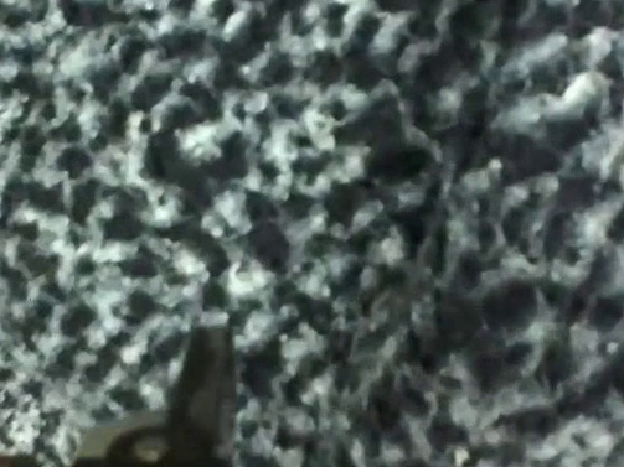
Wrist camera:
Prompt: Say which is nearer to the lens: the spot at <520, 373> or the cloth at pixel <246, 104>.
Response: The spot at <520, 373> is closer.

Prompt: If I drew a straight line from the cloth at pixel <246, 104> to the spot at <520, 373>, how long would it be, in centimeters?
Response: It's about 7.8cm.

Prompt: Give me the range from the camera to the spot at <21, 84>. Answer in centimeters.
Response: About 21.2cm from the camera.

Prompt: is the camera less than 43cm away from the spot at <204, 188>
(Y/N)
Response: Y

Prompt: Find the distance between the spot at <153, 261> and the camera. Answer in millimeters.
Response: Close to 202mm.

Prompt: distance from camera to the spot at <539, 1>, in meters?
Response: It's roughly 0.157m from the lens.

